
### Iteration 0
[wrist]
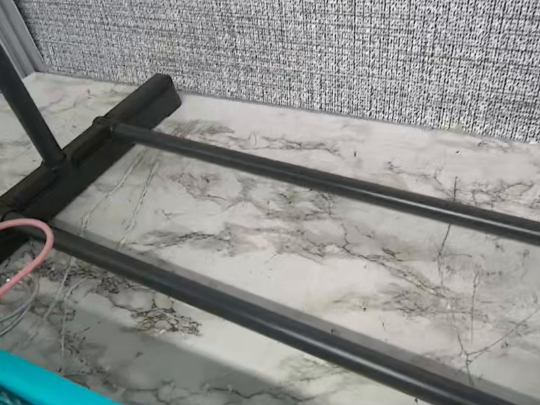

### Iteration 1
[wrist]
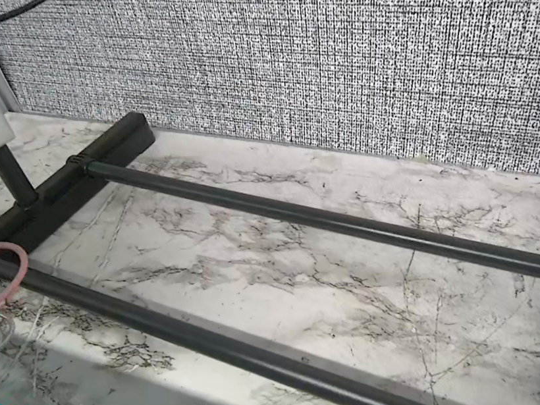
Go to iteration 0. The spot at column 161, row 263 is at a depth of 450 mm.

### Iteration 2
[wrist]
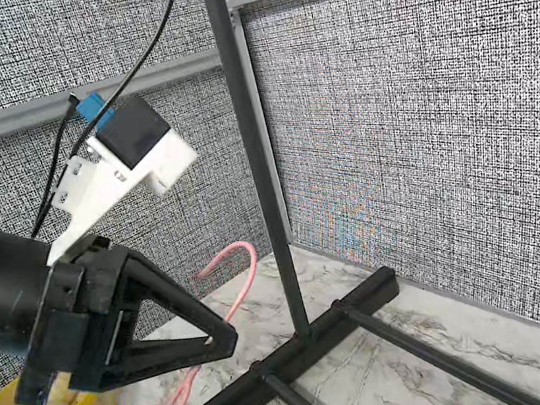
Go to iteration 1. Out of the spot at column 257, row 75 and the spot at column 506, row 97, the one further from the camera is the spot at column 257, row 75.

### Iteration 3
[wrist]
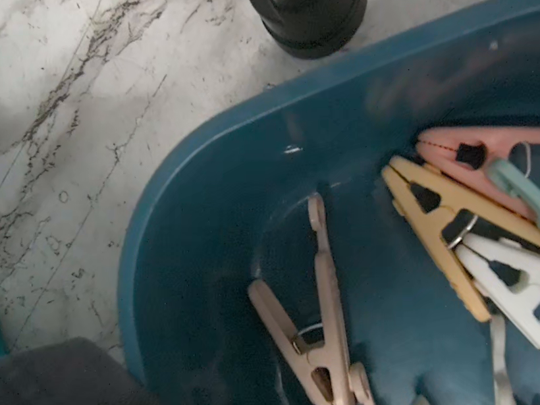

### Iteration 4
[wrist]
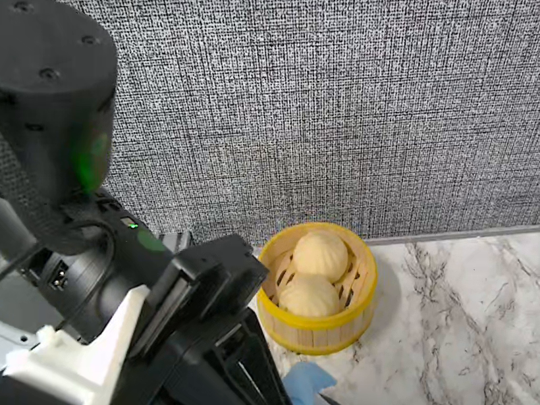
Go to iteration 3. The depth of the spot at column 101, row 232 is 215 mm.
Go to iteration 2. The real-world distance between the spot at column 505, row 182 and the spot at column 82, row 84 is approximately 661 mm.
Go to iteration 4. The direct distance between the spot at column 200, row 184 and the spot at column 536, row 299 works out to 516 mm.
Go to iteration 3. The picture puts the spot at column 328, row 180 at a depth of 169 mm.
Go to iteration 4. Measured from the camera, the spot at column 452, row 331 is 564 mm away.
